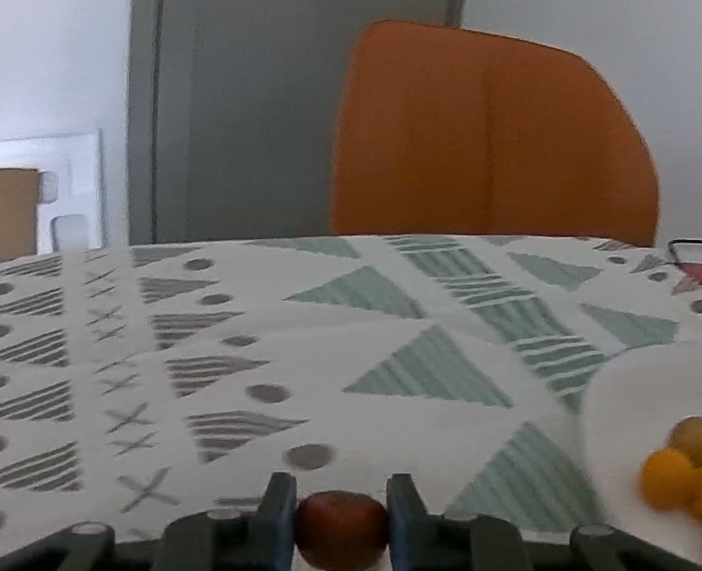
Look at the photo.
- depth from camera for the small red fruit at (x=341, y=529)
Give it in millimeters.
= 116
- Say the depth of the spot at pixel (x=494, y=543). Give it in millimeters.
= 89
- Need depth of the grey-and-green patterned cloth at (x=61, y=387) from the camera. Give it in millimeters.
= 250
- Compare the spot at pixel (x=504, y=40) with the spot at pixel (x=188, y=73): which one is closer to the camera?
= spot at pixel (x=504, y=40)
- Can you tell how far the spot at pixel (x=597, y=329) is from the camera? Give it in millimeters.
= 358
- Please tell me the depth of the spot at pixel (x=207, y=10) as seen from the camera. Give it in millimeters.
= 1368
